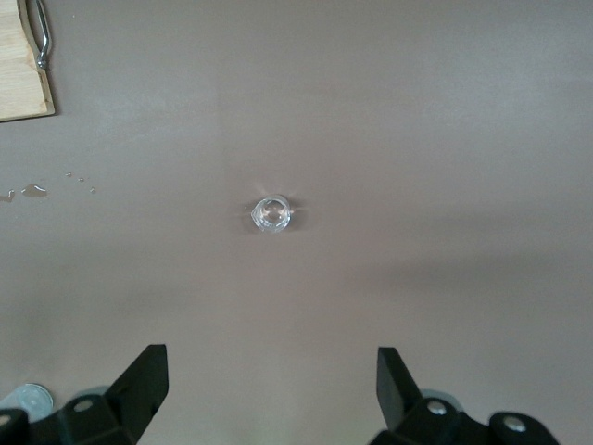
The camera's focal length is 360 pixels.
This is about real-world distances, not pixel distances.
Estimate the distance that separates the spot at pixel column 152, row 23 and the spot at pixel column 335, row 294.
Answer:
around 473 millimeters
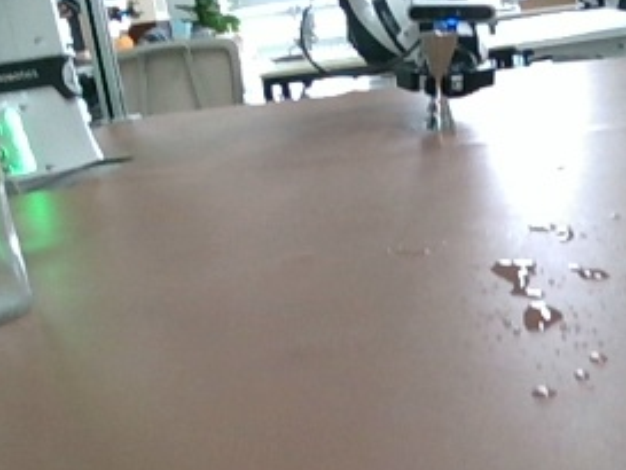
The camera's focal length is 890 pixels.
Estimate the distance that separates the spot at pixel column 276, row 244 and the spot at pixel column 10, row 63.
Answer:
around 593 millimeters
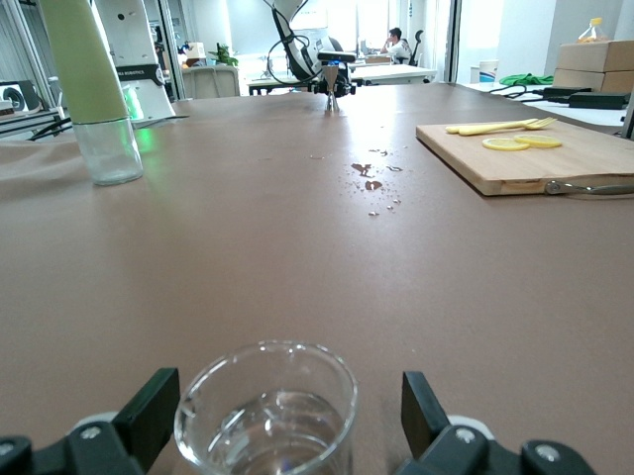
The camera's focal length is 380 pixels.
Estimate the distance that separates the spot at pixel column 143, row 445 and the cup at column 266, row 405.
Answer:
around 58 millimeters
